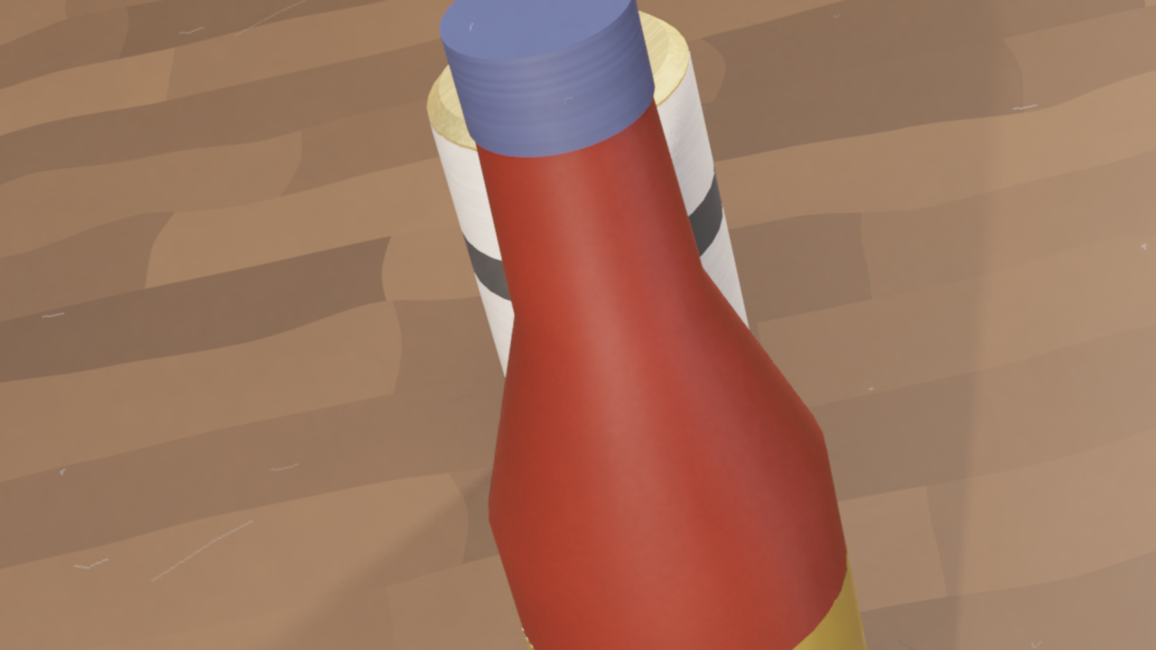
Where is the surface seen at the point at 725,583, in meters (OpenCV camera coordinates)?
(0.024, 0.042, 0.374)

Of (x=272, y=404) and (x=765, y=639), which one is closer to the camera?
(x=765, y=639)

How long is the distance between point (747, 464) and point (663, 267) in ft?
0.12

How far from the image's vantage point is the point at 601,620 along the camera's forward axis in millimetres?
379

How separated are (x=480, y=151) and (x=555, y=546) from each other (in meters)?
0.07

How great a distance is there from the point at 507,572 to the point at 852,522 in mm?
208

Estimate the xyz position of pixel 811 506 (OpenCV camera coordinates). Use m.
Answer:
(0.039, 0.030, 0.382)

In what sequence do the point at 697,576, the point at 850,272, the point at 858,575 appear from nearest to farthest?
the point at 697,576, the point at 858,575, the point at 850,272

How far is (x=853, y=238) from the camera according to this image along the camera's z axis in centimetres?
68.9

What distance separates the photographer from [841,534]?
15.74 inches

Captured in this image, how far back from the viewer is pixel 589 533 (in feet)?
1.22

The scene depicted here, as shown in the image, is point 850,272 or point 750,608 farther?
point 850,272

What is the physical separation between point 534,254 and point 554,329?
14mm

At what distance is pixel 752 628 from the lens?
38.1 centimetres

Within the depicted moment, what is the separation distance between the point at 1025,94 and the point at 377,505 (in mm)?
255

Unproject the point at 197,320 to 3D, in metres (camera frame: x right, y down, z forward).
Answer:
(-0.122, -0.002, 0.732)

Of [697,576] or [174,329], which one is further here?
[174,329]

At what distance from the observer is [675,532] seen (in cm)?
37.0

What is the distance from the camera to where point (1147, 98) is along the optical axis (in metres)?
0.72

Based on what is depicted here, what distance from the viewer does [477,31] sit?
1.124 ft

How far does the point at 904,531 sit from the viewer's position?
579 mm

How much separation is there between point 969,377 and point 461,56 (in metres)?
0.32

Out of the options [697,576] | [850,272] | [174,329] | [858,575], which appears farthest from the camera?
[174,329]
